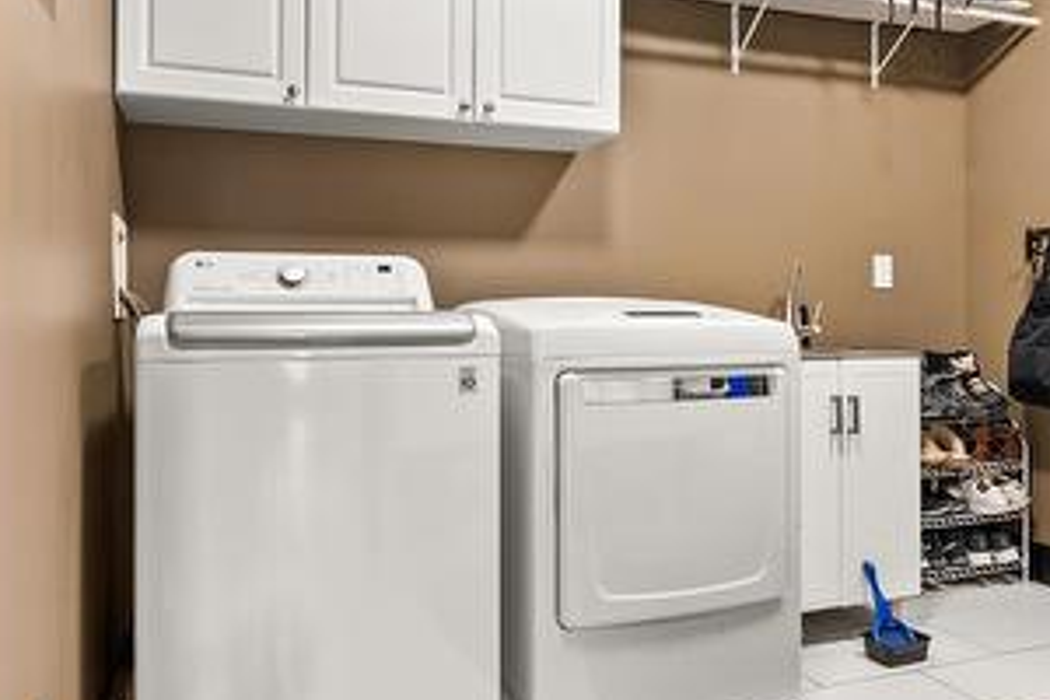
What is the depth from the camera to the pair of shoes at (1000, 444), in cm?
298.2
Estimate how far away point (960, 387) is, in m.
2.926
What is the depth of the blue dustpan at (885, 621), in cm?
232.8
